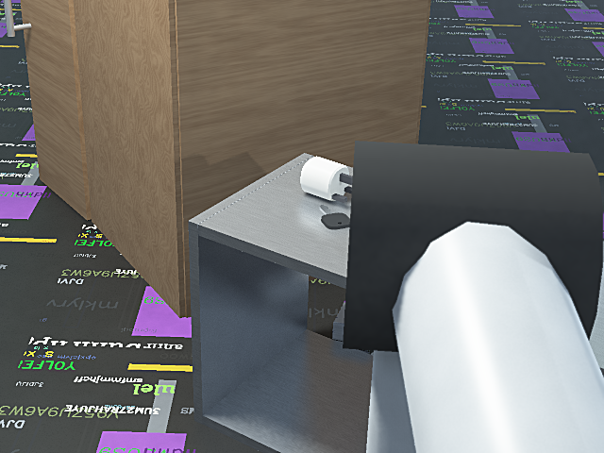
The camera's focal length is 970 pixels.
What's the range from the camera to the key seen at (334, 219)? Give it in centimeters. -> 93.9cm.
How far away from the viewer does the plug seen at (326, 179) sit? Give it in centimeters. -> 96.3cm.
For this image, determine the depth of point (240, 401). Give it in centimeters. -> 106.1cm.
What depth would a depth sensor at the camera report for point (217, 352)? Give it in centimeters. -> 102.6cm.
